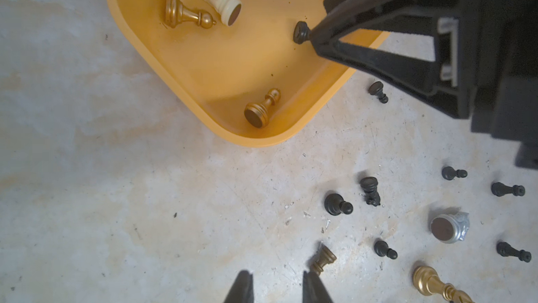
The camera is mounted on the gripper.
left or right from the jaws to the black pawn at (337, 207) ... right
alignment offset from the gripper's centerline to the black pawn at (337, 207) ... right: 0.067 m, down: 0.065 m
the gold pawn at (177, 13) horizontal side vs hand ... left
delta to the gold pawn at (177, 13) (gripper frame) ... left: 0.077 m, up: 0.092 m, forward: 0.160 m
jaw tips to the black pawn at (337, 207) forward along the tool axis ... 0.113 m
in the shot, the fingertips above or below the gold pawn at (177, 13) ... below
